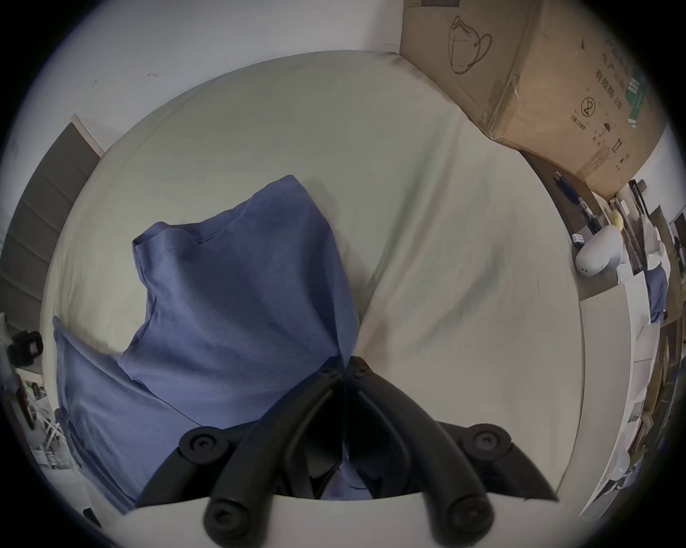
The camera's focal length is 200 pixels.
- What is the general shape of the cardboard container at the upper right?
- Box-shaped, with flat sides
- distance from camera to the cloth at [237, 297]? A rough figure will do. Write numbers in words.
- twelve centimetres
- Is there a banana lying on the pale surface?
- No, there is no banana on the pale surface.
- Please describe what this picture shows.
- A black gripper is positioned at a blue piece of fabric on a pale, cloth-covered surface, with a cardboard box and assorted items to the right.
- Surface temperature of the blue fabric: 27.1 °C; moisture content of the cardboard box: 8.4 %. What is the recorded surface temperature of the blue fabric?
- The recorded surface temperature of the blue fabric is 27.1 °C.
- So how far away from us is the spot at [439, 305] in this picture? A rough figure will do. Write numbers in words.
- eleven centimetres
